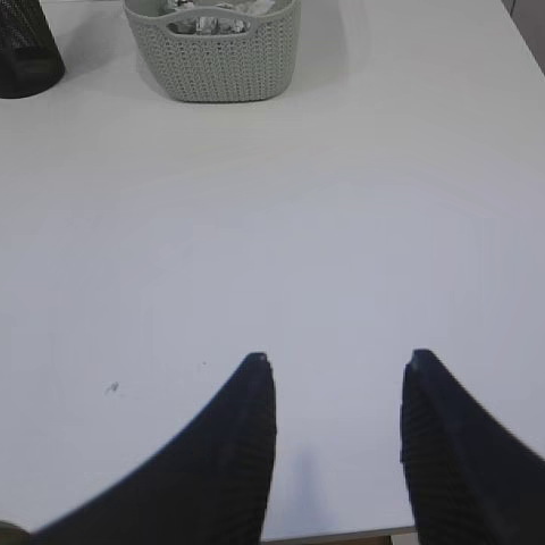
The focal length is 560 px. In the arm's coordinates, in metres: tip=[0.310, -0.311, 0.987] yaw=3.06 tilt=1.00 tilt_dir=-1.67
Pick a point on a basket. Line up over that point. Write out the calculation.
Basket: at (215, 47)
Spot straight below the gripper: (319, 518)
Error right in the picture ≈ -0.091 m
Error up in the picture ≈ 0.365 m
Picture right, in the arm's axes = (cos(yaw), sin(yaw)) = (cos(3.06), sin(3.06)) = (-0.997, 0.082)
Picture up, in the arm's axes = (-sin(yaw), cos(yaw)) = (-0.082, -0.997)
Move = error right · picture right + error up · picture up = -0.091 · (-0.997, 0.082) + 0.365 · (-0.082, -0.997) = (0.061, -0.371) m
Target = tip + move = (0.310, -0.311) + (0.061, -0.371) = (0.371, -0.682) m
Distance to move = √(0.061² + (-0.371)²) = 0.376 m
Lined up before moving (within 0.02 m)? 0.376 ≥ 0.02, so no
